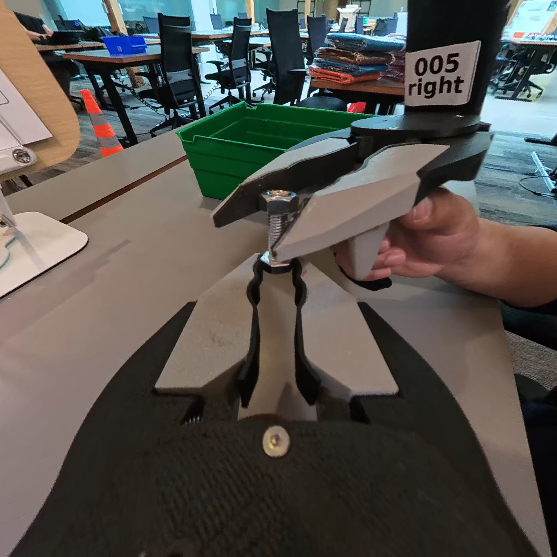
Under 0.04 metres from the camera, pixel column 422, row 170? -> no
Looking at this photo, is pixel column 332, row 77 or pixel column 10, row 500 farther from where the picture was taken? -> pixel column 332, row 77
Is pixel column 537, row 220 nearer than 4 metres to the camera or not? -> yes
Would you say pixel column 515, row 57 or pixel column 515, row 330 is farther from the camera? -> pixel column 515, row 57
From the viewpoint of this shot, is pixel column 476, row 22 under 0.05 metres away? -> no
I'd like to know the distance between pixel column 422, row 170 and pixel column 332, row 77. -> approximately 1.75 metres
